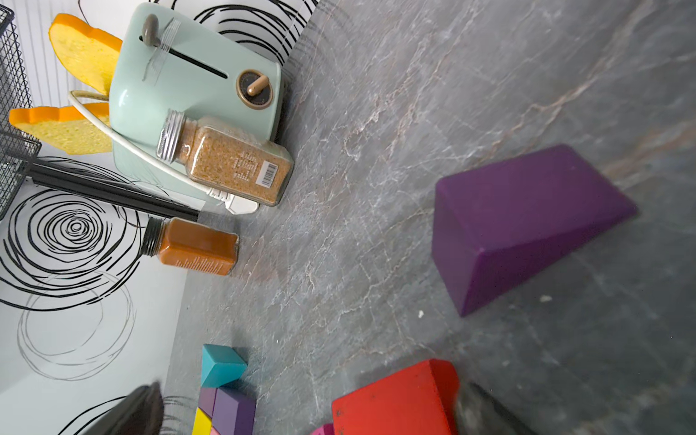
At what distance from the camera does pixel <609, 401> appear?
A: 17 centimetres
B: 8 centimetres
B

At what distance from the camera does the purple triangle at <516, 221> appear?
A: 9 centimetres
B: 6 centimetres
A

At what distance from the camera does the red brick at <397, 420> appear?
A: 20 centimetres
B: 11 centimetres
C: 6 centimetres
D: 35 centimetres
B

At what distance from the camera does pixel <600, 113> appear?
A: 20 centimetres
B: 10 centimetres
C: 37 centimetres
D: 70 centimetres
B

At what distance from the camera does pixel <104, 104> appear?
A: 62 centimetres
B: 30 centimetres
B

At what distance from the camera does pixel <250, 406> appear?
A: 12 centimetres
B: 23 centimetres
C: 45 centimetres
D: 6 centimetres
B

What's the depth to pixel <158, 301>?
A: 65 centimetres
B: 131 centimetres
A

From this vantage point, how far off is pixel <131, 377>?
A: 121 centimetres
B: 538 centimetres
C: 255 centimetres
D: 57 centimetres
D

